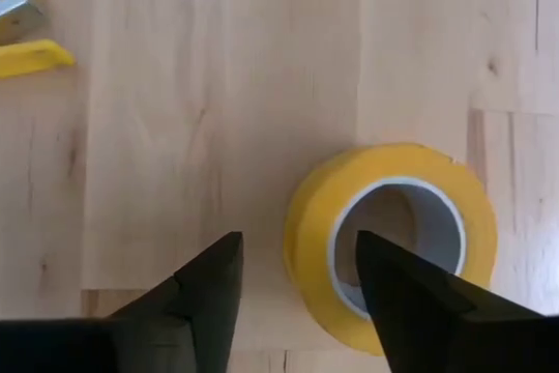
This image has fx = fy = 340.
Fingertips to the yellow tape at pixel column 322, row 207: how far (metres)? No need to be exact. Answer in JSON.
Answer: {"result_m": 0.02}
